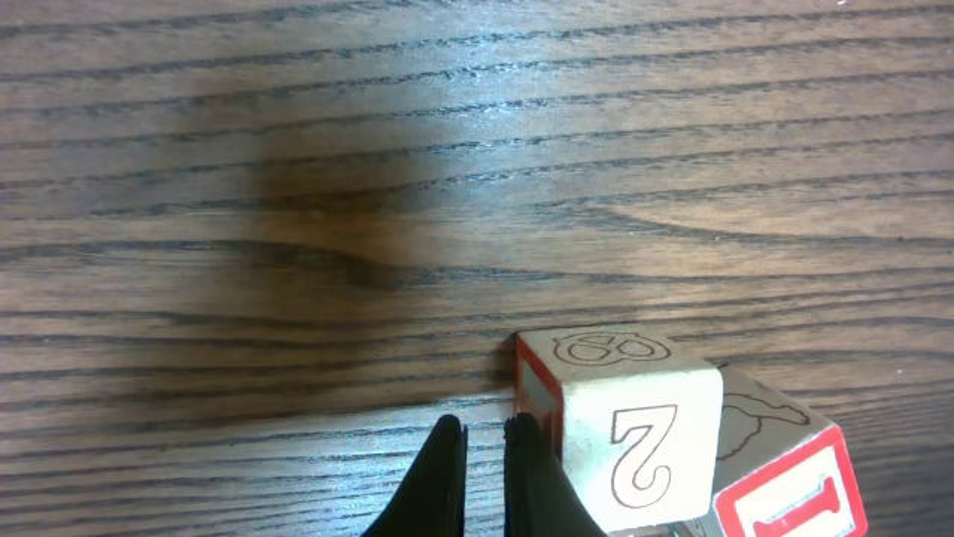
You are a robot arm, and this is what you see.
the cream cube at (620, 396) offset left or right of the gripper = right by 2.5 centimetres
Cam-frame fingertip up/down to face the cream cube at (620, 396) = up
